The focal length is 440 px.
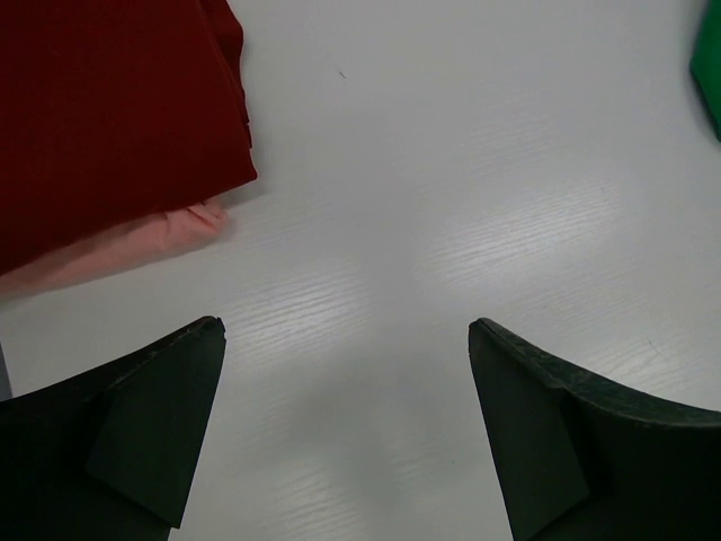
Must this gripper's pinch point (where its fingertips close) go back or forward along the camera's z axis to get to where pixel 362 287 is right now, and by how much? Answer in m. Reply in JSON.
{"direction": "forward", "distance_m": 0.160}

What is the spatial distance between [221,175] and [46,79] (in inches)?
4.23

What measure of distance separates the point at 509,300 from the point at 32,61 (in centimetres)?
33.1

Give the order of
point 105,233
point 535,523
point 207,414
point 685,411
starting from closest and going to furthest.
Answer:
point 685,411, point 535,523, point 207,414, point 105,233

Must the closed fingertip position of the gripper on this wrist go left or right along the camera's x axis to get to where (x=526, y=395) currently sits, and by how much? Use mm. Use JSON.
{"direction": "right", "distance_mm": 43}

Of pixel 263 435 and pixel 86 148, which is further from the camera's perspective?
pixel 263 435

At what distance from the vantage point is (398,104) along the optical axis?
1.091 feet

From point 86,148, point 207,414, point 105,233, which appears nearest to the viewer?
point 207,414

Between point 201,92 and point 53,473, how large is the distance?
245 mm

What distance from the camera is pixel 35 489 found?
6.5cm

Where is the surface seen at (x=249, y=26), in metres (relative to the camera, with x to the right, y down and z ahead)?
(-0.087, -0.192, 0.335)

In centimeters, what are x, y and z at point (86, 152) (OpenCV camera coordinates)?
(-15.7, -7.0, 24.7)

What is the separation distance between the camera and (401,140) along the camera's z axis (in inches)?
12.92

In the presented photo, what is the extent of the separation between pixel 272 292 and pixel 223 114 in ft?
0.387

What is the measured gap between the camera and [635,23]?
1.169 feet

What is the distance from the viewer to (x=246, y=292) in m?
0.304

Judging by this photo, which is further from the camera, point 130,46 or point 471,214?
point 471,214

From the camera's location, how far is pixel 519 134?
1.098 feet

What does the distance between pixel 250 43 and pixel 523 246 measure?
0.838 feet

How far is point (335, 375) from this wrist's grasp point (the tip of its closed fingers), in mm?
158

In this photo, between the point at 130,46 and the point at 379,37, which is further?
the point at 379,37

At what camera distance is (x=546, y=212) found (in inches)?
12.84

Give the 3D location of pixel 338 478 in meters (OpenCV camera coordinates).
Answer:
(-0.017, 0.132, 0.288)

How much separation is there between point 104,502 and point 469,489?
262mm

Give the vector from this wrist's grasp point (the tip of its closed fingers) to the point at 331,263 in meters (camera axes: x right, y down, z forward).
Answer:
(-0.017, -0.026, 0.161)

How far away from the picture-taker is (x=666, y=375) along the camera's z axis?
1.023 feet

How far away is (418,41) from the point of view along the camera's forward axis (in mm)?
342
